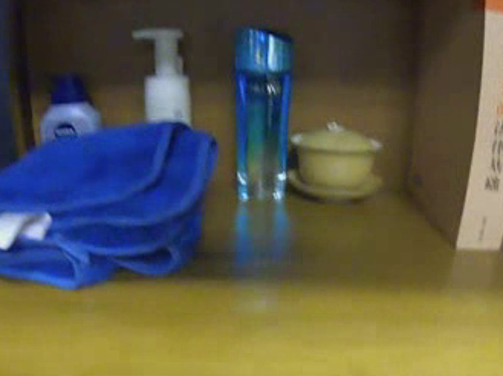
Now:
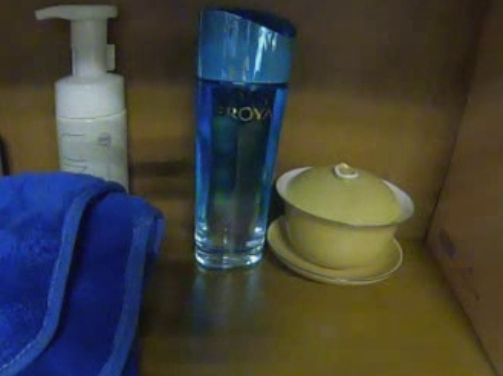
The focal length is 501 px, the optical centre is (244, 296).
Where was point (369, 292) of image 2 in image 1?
[359, 205]
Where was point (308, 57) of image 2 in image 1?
[305, 58]
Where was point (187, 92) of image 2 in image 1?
[230, 86]
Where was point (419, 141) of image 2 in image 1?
[388, 112]
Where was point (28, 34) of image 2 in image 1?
[126, 53]
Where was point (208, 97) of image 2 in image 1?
[242, 83]
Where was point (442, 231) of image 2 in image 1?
[414, 175]
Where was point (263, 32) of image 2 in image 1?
[272, 39]
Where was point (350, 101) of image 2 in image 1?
[338, 89]
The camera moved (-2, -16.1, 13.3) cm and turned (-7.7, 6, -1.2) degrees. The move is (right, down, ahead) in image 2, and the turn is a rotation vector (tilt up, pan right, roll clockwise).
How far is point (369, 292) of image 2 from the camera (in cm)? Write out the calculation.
In image 1: (359, 205)
Lens distortion: too large to triangulate
Depth by eye: about 34.5 cm
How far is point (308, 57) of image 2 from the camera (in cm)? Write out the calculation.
In image 1: (305, 58)
Lens distortion: too large to triangulate
Depth by eye: about 31.9 cm
